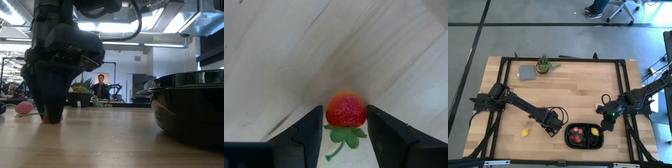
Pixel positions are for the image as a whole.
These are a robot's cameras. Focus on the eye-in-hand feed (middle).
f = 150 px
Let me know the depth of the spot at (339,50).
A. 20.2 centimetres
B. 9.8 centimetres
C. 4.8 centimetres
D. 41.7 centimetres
B.
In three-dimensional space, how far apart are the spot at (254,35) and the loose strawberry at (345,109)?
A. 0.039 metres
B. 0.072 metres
B.
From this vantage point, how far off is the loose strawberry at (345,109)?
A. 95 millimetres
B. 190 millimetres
A.
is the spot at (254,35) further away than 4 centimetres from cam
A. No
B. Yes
B.
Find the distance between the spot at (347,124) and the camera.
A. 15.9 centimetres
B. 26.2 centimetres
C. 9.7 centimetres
C.
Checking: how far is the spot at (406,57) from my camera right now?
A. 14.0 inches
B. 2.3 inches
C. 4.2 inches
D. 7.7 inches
C.
